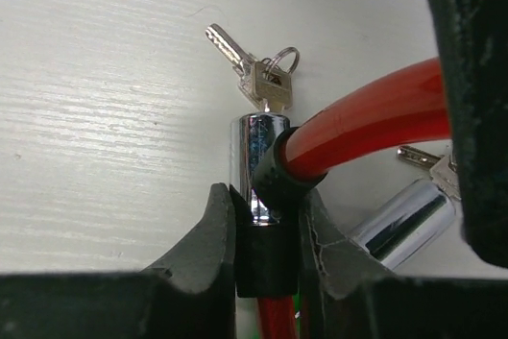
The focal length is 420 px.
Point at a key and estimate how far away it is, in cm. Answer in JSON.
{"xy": [263, 84], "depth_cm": 16.1}
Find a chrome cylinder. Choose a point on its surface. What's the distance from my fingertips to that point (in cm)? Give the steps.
Where the fingertips would meet: pixel (272, 195), depth ~ 15.0 cm
Chrome cylinder: pixel (419, 213), depth ~ 14.9 cm
Forward = object depth - fingertip depth = 14.9 - 15.0 = -0.1 cm
Right of the fingertips ~ 5.2 cm
Down from the fingertips ~ 0.7 cm
Straight-line distance = sqrt(forward**2 + right**2 + down**2) = sqrt((-0.1)**2 + 5.2**2 + 0.7**2) = 5.2 cm
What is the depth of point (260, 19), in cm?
17.6
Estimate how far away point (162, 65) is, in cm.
16.2
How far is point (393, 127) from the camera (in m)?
0.07
